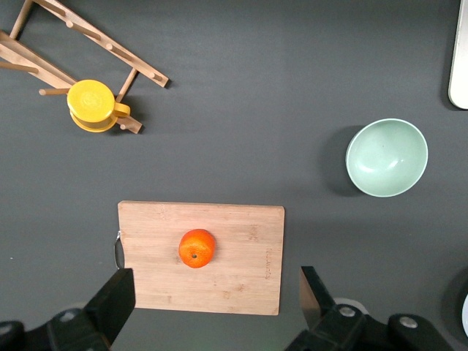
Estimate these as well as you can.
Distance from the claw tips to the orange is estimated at 0.364m.
